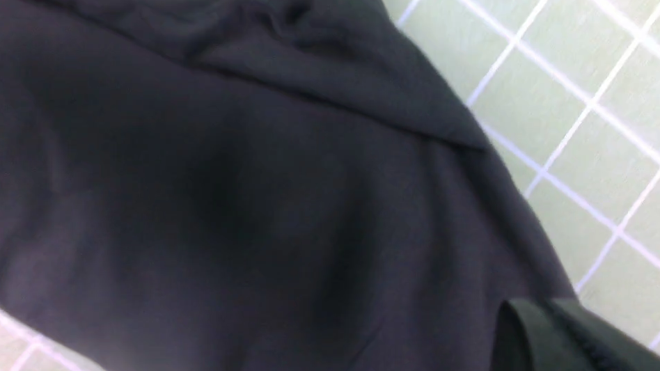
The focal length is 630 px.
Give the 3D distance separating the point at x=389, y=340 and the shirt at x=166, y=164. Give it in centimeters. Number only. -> 12.7
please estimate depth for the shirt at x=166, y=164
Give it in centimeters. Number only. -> 27.3
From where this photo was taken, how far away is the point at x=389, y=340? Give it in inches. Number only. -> 11.4
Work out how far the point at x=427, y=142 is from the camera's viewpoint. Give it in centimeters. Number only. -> 28.6
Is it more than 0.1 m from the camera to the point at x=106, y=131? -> yes
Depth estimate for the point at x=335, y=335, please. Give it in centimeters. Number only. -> 28.5
